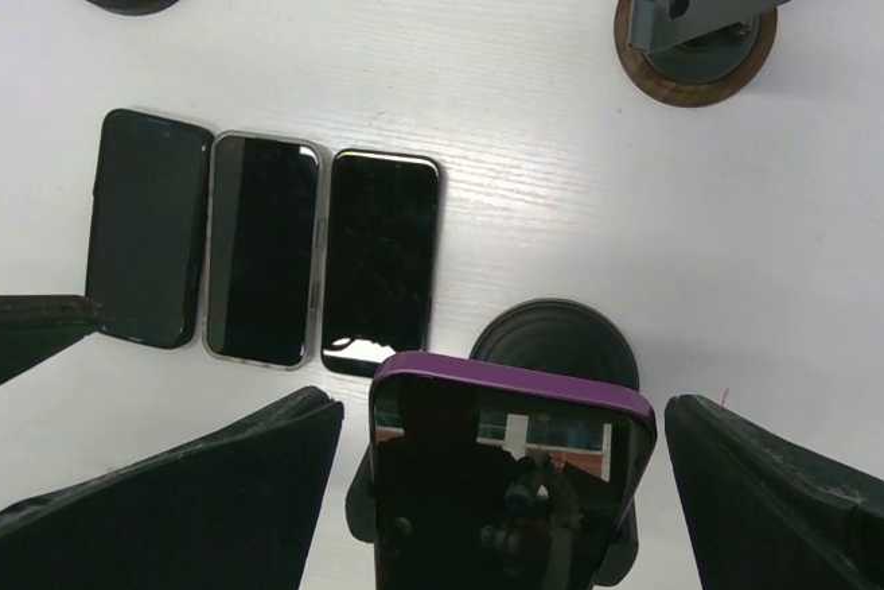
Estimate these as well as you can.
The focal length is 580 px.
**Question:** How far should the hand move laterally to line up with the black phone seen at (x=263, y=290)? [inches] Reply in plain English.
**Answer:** The side-to-side move that centers the gripper on the black phone seen at (x=263, y=290) is 6.3 inches left.

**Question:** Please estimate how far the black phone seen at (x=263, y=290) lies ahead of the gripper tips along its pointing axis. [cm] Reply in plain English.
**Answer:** In the pointing direction, the distance still to close between the jaws and the black phone seen at (x=263, y=290) is 17.9 centimeters.

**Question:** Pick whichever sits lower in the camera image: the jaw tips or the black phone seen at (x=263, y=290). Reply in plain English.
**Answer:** In the camera image, the jaw tips appear lower than the black phone seen at (x=263, y=290).

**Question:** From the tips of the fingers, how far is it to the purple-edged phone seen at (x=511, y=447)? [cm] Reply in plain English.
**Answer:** The distance separating the purple-edged phone seen at (x=511, y=447) from the fingertips is 1.5 centimeters.

